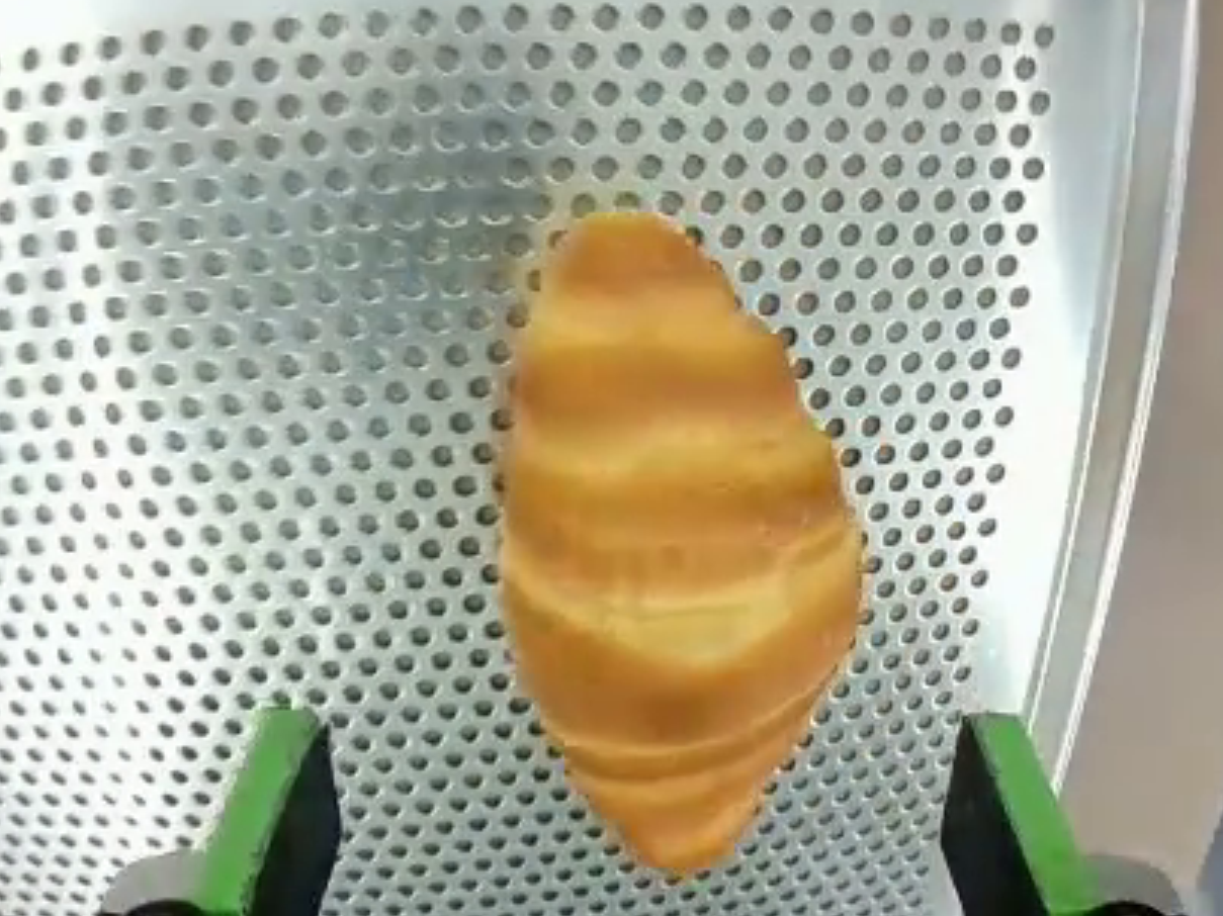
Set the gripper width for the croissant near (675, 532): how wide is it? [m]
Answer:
0.066 metres.
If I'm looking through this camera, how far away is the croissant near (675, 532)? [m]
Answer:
0.180 metres.
